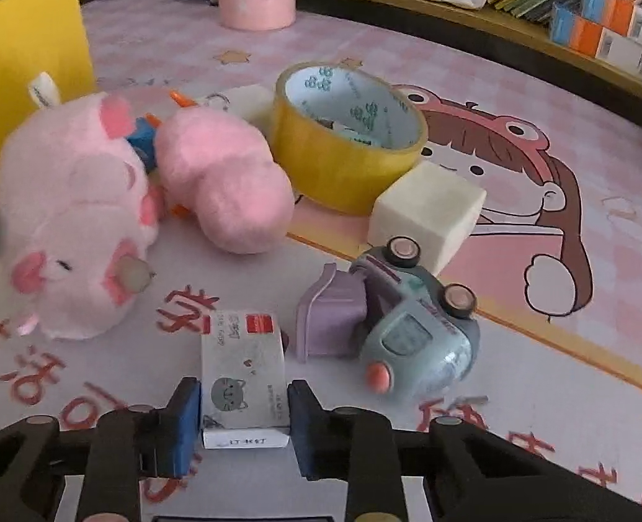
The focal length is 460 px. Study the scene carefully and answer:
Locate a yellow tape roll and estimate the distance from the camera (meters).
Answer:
(345, 141), 0.223 meters

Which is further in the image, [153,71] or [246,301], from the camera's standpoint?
[153,71]

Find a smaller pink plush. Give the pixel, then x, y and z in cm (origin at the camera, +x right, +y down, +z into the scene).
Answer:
(227,179), at (-4.0, -3.6, 19.5)

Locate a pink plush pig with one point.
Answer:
(78,241)

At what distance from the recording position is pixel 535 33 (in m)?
0.45

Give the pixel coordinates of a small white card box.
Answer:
(242, 371)

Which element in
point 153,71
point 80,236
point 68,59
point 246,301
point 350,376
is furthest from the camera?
point 153,71

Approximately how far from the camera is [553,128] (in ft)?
1.19

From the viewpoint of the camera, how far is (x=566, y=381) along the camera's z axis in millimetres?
191

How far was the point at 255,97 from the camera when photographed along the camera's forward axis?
0.954ft

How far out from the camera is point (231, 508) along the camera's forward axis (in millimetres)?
144

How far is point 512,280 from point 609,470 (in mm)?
110

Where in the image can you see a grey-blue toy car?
(394, 331)

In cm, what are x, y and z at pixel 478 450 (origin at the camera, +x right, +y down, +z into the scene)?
(3.2, 3.6, 8.1)

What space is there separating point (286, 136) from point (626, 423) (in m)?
0.23

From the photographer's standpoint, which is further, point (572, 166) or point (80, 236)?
point (572, 166)

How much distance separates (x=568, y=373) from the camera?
19.4 cm

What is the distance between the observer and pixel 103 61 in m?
0.40

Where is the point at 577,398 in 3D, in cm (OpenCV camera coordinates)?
(12.2, 6.0, 18.5)

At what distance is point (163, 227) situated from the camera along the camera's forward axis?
0.774 ft

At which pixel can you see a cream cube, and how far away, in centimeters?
(428, 213), 21.8 centimeters

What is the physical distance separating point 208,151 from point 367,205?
0.09m

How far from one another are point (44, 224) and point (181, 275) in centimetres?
7.4
